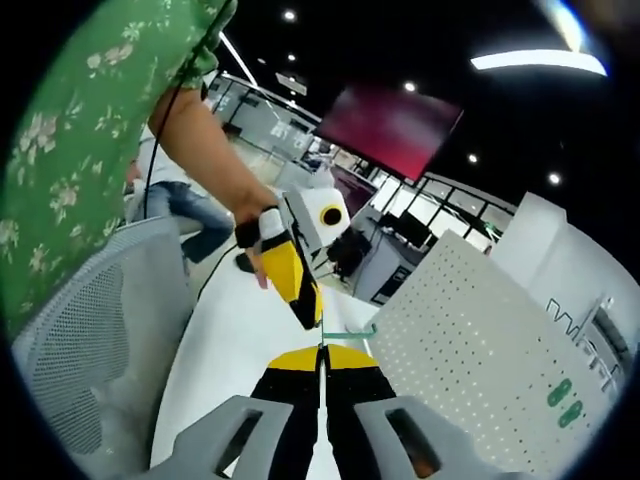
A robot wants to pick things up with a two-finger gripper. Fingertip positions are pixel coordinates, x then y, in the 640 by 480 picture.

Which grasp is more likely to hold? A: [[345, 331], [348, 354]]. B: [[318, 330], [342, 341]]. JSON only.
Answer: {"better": "A", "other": "finger_hits_object"}

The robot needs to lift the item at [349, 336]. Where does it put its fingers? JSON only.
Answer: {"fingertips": [[338, 353], [351, 331]]}

